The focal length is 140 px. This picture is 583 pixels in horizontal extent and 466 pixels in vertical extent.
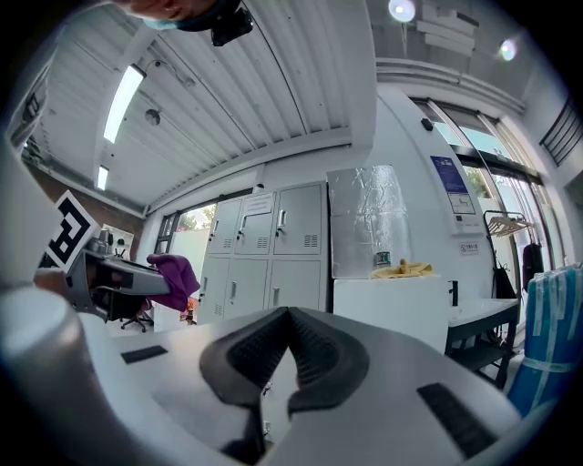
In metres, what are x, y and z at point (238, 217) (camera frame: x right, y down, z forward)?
(-0.375, -0.125, 0.920)

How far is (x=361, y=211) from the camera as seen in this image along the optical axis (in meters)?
0.704

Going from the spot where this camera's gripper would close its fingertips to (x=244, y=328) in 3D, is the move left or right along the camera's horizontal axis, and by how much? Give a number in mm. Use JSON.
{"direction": "left", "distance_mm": 23}

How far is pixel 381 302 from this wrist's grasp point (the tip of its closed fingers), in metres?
0.530

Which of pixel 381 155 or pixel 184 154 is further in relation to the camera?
pixel 184 154

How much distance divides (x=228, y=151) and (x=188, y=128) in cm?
60.1

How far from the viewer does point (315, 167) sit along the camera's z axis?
1392mm

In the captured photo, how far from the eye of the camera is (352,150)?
51.68 inches

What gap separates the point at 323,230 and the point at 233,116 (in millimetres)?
1595

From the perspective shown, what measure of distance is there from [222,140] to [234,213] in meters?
1.243

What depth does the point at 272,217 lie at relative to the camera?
2.691 feet

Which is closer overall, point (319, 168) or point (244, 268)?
point (244, 268)

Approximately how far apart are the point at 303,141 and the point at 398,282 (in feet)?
5.348

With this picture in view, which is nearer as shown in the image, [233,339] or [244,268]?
[233,339]

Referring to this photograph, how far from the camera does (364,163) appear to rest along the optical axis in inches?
48.07

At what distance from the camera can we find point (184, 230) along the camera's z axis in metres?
2.336

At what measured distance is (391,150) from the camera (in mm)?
1168

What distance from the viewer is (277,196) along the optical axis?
85.7 centimetres

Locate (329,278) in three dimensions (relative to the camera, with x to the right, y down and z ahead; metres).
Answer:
(0.184, 0.213, 0.651)

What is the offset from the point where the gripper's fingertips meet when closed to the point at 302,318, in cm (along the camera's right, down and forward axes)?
(1.5, 0.6, -1.6)

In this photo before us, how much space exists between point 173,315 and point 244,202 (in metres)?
2.183

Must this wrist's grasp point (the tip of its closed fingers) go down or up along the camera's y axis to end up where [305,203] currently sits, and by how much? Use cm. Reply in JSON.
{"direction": "up", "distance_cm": 23.9}

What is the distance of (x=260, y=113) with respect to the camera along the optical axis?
1.172 meters

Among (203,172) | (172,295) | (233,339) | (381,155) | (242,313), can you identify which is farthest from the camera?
(203,172)

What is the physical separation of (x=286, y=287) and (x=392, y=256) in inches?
21.56

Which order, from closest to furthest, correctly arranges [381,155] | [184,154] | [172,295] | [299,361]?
[299,361] → [172,295] → [381,155] → [184,154]

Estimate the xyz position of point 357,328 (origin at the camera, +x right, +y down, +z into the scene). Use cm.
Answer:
(4.1, 5.7, 7.1)
